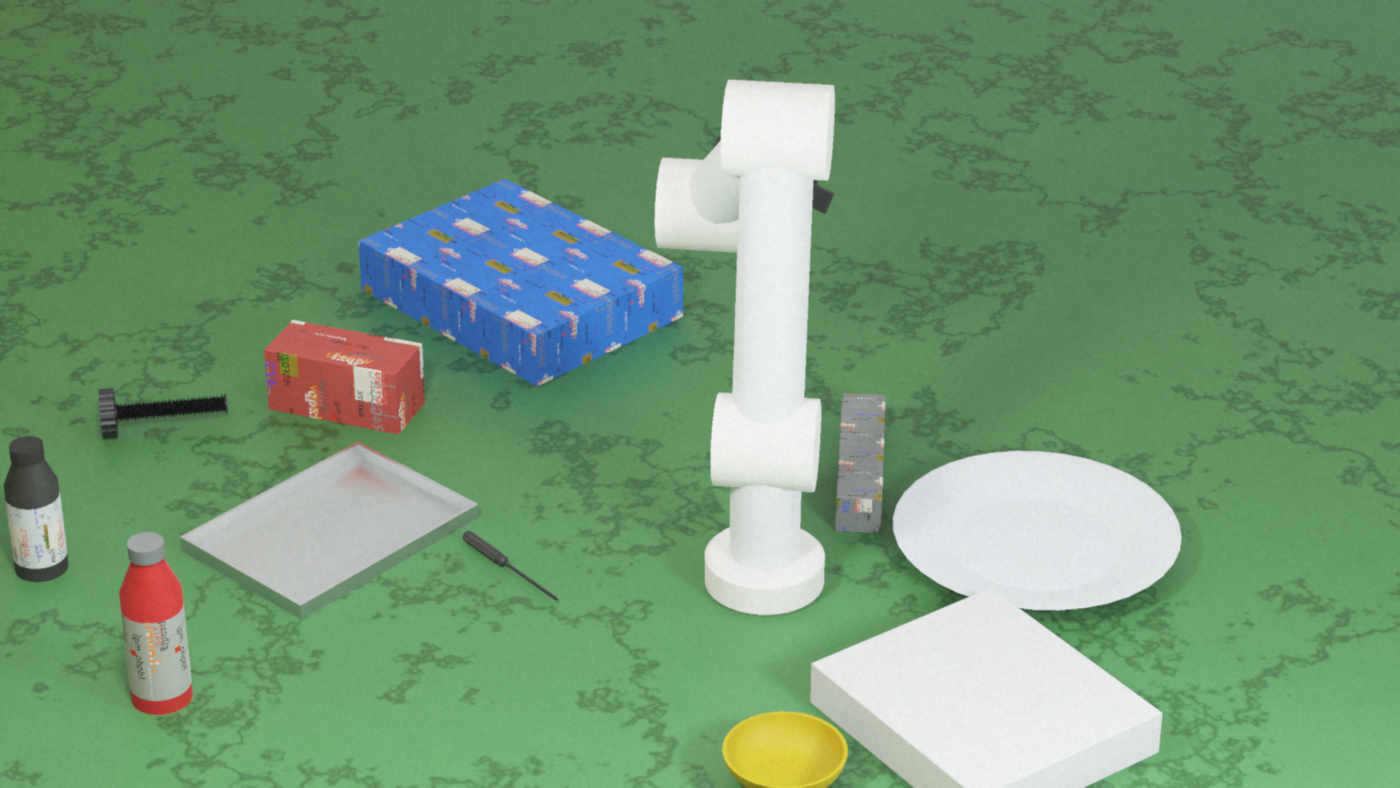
Quick one: depth of the bowl at [785, 751]?
Answer:
258 centimeters
Quick one: depth of the bolt at [151, 409]?
Answer:
300 centimeters
Quick one: depth of the tray at [329, 529]?
Answer:
287 centimeters
Quick one: depth of pixel [730, 566]?
Answer:
276 centimeters
Quick one: depth of the box at [345, 376]?
Answer:
300 centimeters
Quick one: depth of pixel [422, 777]?
Answer:
256 centimeters
How far from the camera would you say pixel [1103, 599] is?
Answer:
274 centimeters
Roughly how far is pixel [1050, 55] from the tray at [329, 529] in the actual scene?
Answer:
129 centimeters
